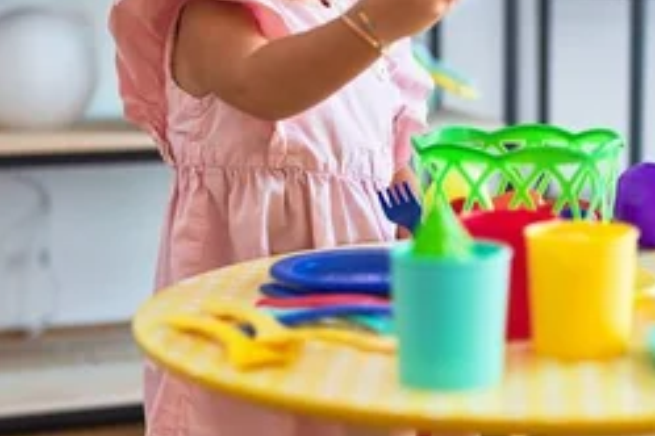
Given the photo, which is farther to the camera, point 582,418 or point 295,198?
point 295,198

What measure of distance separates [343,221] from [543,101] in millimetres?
1576

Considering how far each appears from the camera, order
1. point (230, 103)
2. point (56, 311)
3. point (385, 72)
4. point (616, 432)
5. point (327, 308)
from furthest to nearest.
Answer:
point (56, 311) → point (385, 72) → point (230, 103) → point (327, 308) → point (616, 432)

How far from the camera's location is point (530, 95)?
2.96 metres

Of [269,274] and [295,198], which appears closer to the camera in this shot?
[269,274]

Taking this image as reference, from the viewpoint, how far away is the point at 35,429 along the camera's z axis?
2.44 meters

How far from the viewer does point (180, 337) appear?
95 centimetres

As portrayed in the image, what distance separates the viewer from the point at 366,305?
0.98m

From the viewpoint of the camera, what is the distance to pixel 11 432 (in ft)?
7.99

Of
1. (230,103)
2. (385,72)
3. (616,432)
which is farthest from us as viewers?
(385,72)

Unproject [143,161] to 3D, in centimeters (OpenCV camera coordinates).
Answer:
(-28, -9, 239)

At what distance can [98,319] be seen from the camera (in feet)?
9.35

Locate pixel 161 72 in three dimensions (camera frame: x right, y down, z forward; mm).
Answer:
(-148, -131, 1374)

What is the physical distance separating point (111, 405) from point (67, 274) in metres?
0.43

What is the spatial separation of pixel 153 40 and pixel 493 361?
0.61 m

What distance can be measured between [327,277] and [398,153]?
1.37 feet

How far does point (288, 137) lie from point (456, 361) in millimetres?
535

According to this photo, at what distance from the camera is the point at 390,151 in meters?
1.44

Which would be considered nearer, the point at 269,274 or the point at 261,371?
the point at 261,371

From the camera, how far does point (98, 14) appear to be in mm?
2763

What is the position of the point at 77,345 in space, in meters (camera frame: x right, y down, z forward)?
(-0.43, 0.22, 2.69)

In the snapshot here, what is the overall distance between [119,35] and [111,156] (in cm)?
106

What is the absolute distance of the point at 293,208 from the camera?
1.34m
